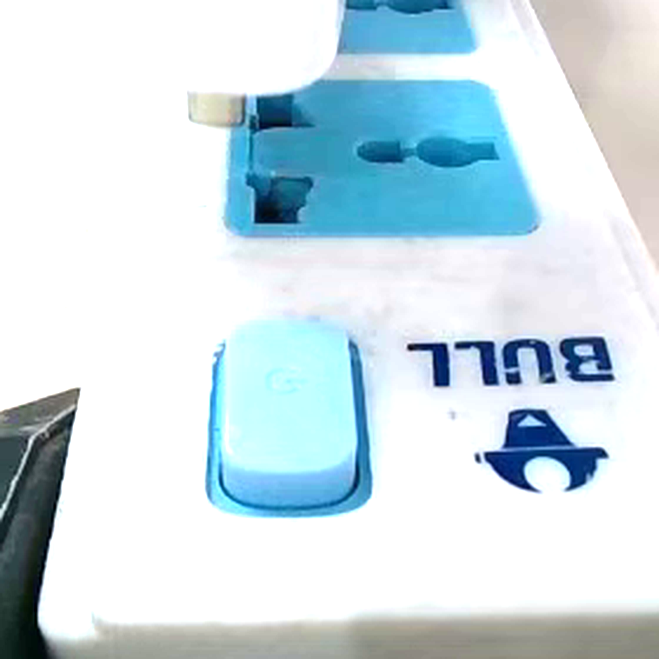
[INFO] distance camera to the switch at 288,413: 0.07 m.
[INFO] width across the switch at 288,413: 0.01 m.
